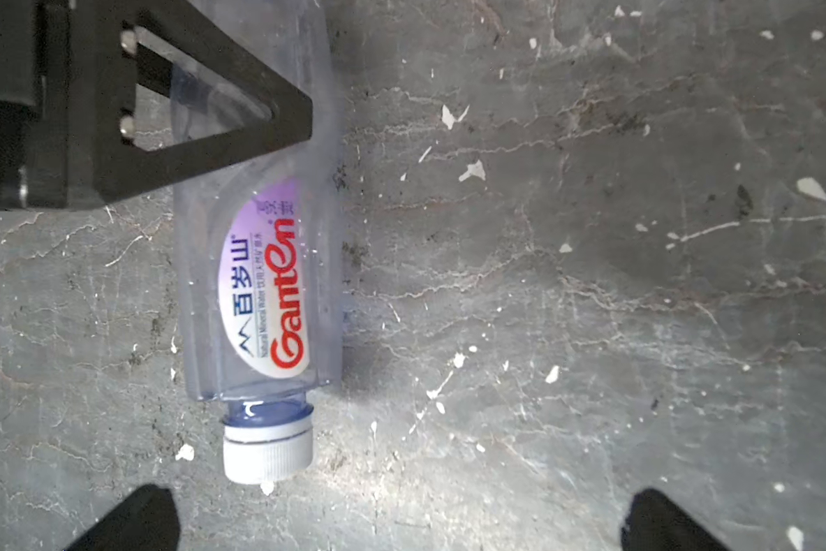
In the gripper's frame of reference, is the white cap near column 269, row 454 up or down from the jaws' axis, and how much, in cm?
down by 5 cm
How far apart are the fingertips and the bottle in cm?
11 cm
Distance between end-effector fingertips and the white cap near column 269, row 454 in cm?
8 cm
